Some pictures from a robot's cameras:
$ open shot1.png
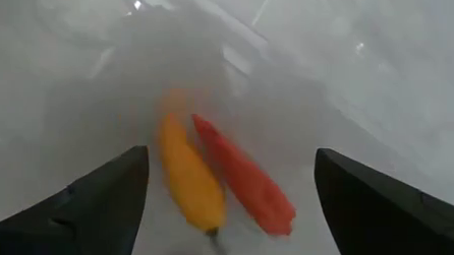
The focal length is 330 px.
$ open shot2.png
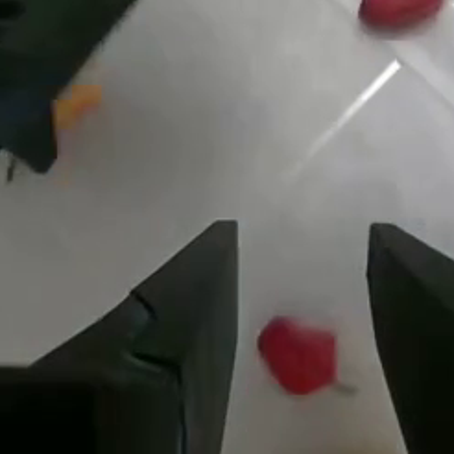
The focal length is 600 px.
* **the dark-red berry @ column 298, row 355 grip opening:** 33 millimetres
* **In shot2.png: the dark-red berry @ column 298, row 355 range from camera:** 253 millimetres
